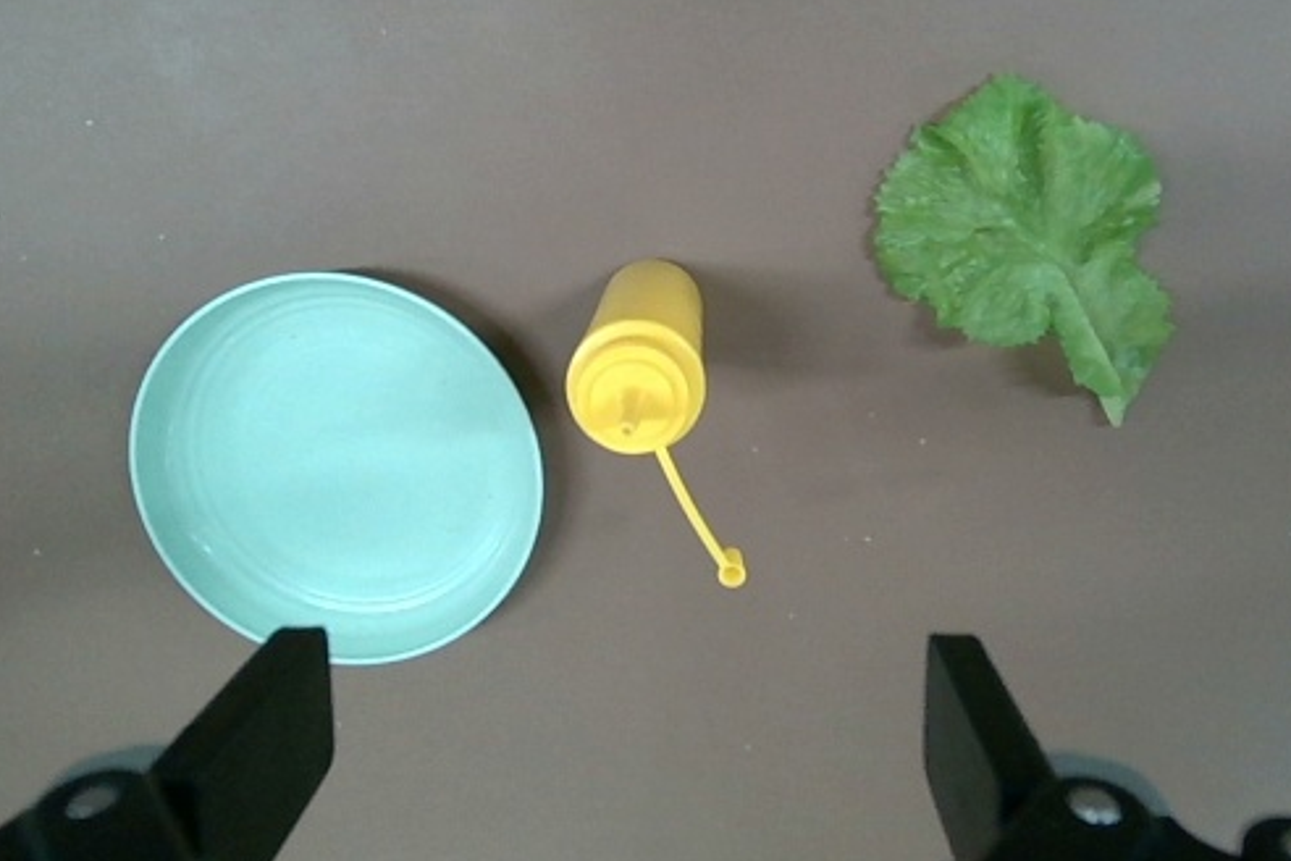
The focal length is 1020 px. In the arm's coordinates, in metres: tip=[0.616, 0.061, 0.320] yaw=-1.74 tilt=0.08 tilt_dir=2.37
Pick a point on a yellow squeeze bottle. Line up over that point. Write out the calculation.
Yellow squeeze bottle: at (636, 368)
Going straight down, the gripper lands at: (691, 365)
Gap right in the image ≈ -0.018 m
Gap up in the image ≈ 0.003 m
Image right, in the arm's axes = (cos(yaw), sin(yaw)) = (cos(-1.74), sin(-1.74)) = (-0.168, -0.986)
Image up, in the arm's axes = (-sin(yaw), cos(yaw)) = (0.986, -0.168)
Move = gap right × image right + gap up × image up = -0.018 × (-0.168, -0.986) + 0.003 × (0.986, -0.168) = (0.006, 0.017) m
Target = tip + move = (0.616, 0.061) + (0.006, 0.017) = (0.622, 0.078) m
Distance to move = √(0.006² + 0.017²) = 0.018 m
Lined up to begin with (within 0.02 m)? 0.018 < 0.02, so yes
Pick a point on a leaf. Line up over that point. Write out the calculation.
Leaf: at (1016, 206)
Going straight down, the gripper lands at: (691, 365)
Gap right in the image ≈ 0.141 m
Gap up in the image ≈ 0.041 m
Image right, in the arm's axes = (cos(yaw), sin(yaw)) = (cos(-1.74), sin(-1.74)) = (-0.168, -0.986)
Image up, in the arm's axes = (-sin(yaw), cos(yaw)) = (0.986, -0.168)
Move = gap right × image right + gap up × image up = 0.141 × (-0.168, -0.986) + 0.041 × (0.986, -0.168) = (0.017, -0.146) m
Target = tip + move = (0.616, 0.061) + (0.017, -0.146) = (0.633, -0.085) m
Distance to move = √(0.017² + (-0.146)²) = 0.147 m
Lined up to begin with (within 0.02 m)? 0.147 ≥ 0.02, so no
